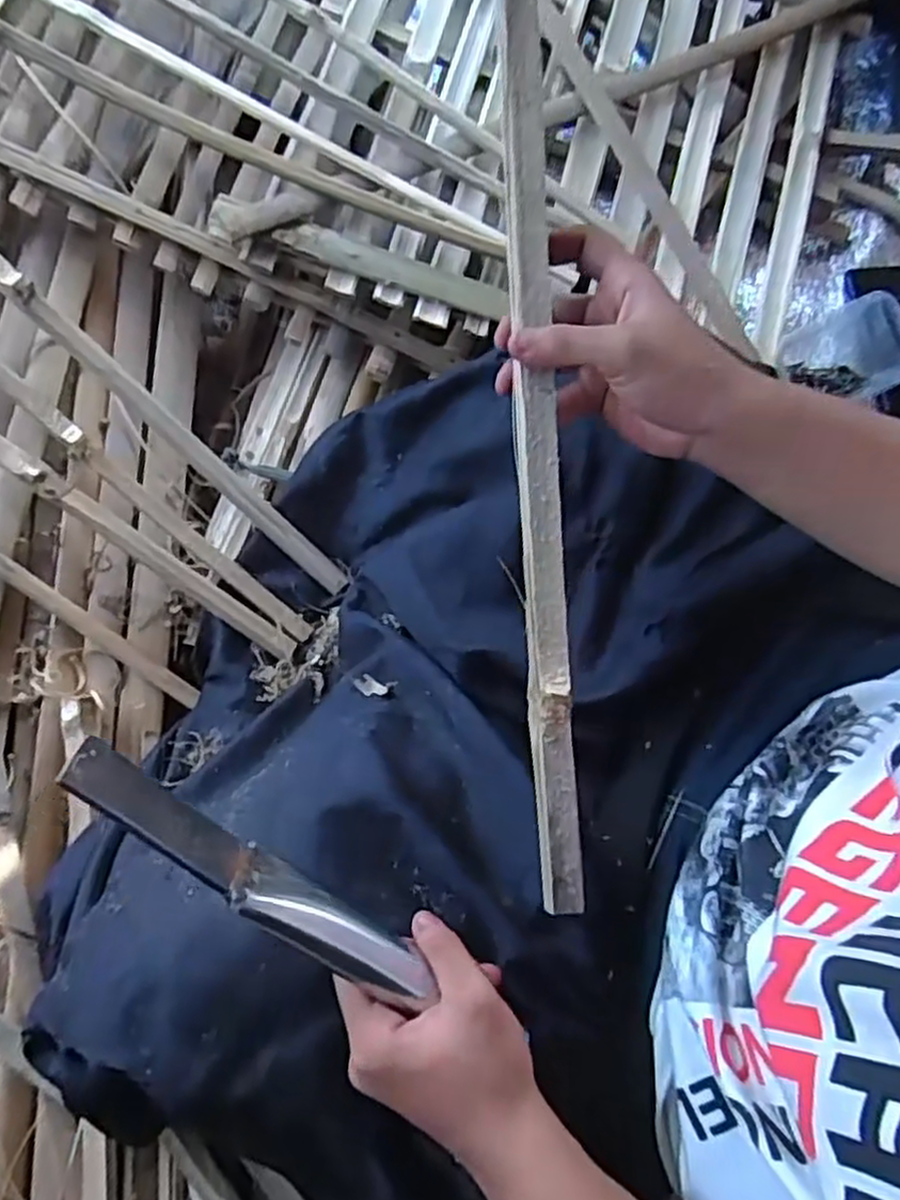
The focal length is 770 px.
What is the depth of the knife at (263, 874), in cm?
36.2
